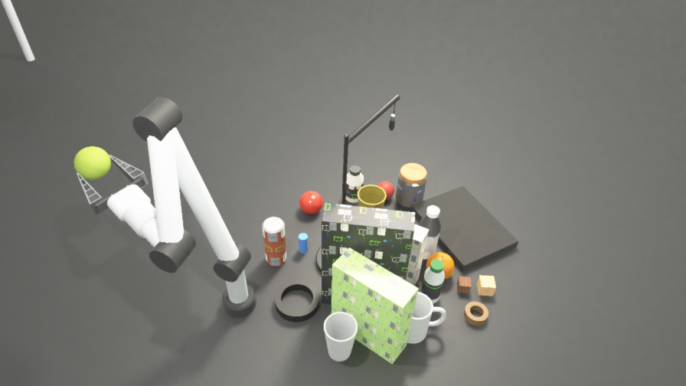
From the viewpoint of this photo, the box at (416, 254) is 3.9 feet away.
The range from the camera to the cup at (340, 331) is 3.8 feet.
The direct distance between the box at (416, 254) and pixel (395, 21) works out to 4.8 feet.
